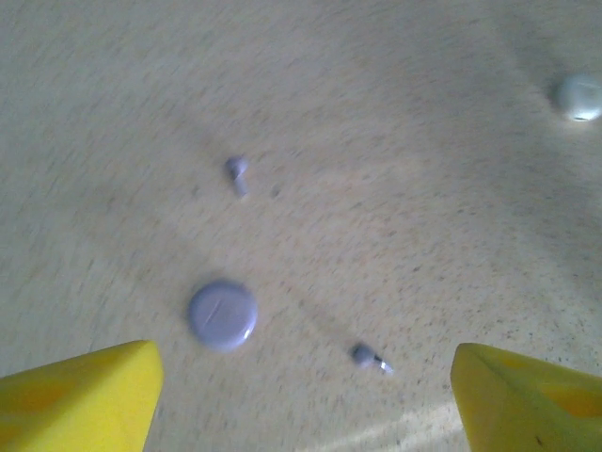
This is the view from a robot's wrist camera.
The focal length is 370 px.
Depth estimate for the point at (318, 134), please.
Depth: 12.7 inches.
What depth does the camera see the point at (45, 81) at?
I'd say 11.5 inches.
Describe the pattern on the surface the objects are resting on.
Small dark speckles
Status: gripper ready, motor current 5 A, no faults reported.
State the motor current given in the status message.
The motor current is 5 A.
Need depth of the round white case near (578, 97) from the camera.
The round white case near (578, 97) sits about 14.2 inches away.
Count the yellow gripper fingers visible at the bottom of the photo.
Two
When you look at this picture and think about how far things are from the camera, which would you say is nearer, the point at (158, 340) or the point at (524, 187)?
The point at (158, 340), I think.
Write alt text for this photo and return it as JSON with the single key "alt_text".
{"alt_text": "A lavender round case and small purple earbud-like pieces on a speckled surface, with a pale round object at the upper right and yellow gripper fingers at the bottom."}
